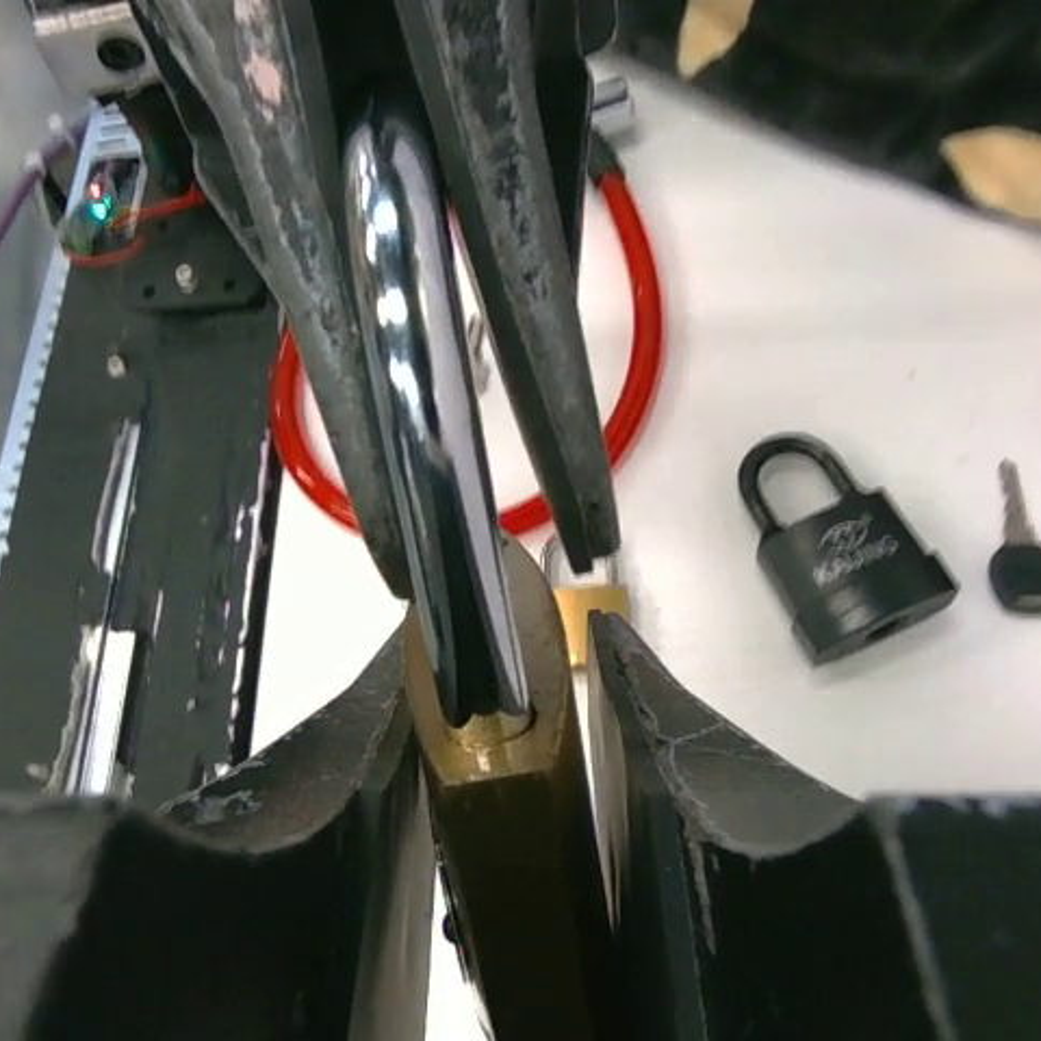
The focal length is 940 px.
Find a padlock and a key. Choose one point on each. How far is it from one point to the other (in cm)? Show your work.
Padlock: at (857, 575), depth ≈ 33.0 cm
Key: at (1031, 584), depth ≈ 34.2 cm
Offset in the image plane ≈ 6.8 cm
Depth offset = 34.2 - 33.0 = 1.2 cm
Straight-line distance = √(offset in the image plane² + depth offset²) = √(6.8² + 1.2²) = 6.9 cm
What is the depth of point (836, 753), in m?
0.332
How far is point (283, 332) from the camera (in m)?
0.432
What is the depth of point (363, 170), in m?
0.075
